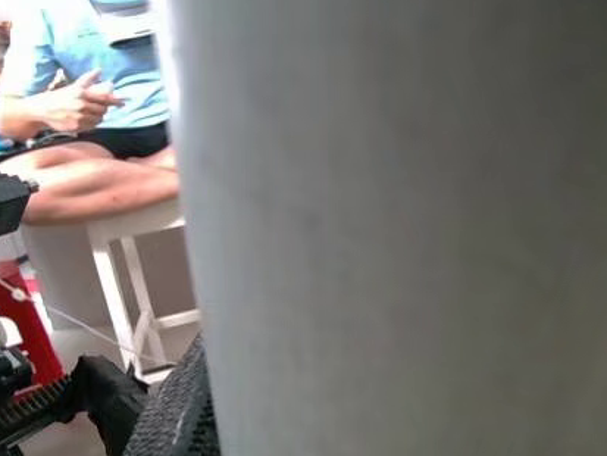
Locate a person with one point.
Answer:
(100, 44)

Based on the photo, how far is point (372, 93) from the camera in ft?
0.102

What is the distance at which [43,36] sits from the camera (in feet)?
3.383

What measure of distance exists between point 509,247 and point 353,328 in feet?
0.035

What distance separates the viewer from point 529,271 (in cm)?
3.3

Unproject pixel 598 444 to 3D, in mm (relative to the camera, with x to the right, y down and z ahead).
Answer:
(20, 14, 38)

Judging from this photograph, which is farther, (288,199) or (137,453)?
(137,453)

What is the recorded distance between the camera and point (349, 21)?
30mm

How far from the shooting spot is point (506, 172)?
31 mm

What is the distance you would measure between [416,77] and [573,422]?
25 mm

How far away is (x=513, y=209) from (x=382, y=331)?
0.011 meters

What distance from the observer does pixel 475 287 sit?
0.034 metres

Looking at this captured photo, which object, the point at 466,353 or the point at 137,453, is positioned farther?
the point at 137,453

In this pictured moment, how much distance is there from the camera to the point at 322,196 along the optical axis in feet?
0.113

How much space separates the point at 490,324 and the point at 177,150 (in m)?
0.024

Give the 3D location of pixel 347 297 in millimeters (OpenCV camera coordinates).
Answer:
(3, 4, 36)

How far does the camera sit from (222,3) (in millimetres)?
32
